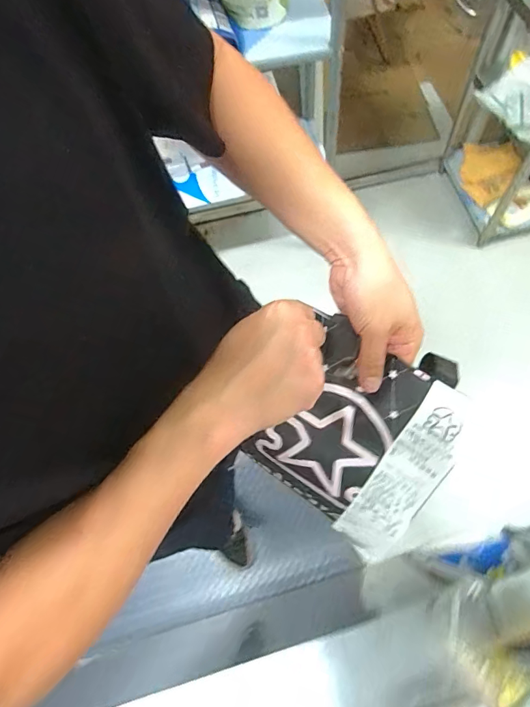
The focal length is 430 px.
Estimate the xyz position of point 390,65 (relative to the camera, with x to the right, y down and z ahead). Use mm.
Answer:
(587, -1337, 1749)

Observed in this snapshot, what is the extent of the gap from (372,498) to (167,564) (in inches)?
44.69

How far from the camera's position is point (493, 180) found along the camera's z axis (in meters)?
1.44

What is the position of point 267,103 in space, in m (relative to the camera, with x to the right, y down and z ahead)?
(0.004, -0.231, 0.365)

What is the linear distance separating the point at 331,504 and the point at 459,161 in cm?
155.4

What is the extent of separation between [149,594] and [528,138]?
1.68 metres

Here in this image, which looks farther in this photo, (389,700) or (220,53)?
(389,700)

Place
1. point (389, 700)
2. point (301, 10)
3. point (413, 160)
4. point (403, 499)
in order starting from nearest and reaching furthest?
point (403, 499) < point (389, 700) < point (301, 10) < point (413, 160)

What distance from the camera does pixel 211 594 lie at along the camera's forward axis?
1.33m

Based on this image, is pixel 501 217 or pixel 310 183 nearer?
pixel 310 183

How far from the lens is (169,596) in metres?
1.34

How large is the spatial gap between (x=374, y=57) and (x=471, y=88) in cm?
90.1

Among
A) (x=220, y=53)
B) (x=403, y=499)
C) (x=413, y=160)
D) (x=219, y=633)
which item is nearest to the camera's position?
(x=220, y=53)

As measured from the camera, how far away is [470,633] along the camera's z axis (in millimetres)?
570

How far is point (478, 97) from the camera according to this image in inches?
43.54

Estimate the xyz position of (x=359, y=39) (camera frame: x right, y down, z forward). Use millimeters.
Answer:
(458, -1519, 1826)

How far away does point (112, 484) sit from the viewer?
338 millimetres

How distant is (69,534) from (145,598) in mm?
1153

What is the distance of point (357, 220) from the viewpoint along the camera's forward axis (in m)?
0.37

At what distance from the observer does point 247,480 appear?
141.6cm

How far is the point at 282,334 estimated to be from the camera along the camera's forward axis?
33.4 centimetres

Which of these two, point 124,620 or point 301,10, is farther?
point 124,620

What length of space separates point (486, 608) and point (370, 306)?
0.47 metres
